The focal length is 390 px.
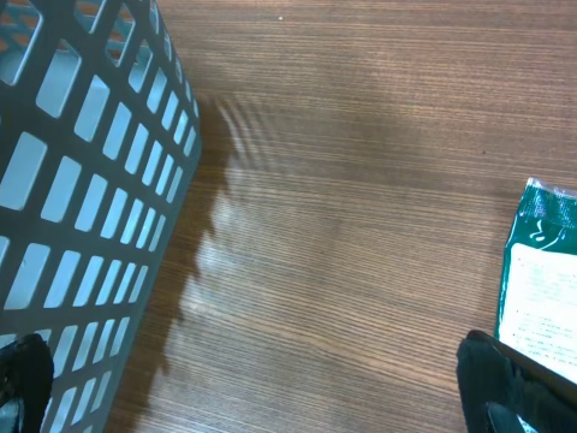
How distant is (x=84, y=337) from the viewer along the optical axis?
202mm

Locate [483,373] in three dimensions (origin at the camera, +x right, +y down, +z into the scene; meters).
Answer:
(0.041, 0.033, 0.085)

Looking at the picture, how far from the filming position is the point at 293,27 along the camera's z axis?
13.86 inches

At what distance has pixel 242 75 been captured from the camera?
0.347 metres

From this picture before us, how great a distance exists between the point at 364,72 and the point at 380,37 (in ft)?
0.116

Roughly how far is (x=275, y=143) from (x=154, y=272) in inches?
5.62

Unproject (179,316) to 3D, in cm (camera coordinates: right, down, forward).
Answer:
(-8.6, 7.9, 30.2)

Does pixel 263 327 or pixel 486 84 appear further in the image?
pixel 486 84

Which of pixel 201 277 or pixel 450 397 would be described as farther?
pixel 201 277

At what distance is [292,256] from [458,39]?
0.223 meters

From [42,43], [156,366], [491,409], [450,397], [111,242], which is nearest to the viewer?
[491,409]

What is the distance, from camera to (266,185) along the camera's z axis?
1.046 feet

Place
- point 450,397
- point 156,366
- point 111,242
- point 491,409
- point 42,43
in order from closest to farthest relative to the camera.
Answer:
point 491,409, point 42,43, point 111,242, point 450,397, point 156,366

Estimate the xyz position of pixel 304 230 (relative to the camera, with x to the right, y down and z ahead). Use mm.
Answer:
(12, 11, 306)

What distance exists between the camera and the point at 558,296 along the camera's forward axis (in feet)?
0.859

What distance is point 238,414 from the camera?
280 mm

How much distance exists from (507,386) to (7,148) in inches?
6.14

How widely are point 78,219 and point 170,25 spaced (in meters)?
0.273

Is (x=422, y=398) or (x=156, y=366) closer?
(x=422, y=398)

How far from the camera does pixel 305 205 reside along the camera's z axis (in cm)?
31.1

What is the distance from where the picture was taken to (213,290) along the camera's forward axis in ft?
0.996

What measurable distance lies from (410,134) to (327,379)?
0.641 ft

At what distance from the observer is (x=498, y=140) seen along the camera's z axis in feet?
0.996
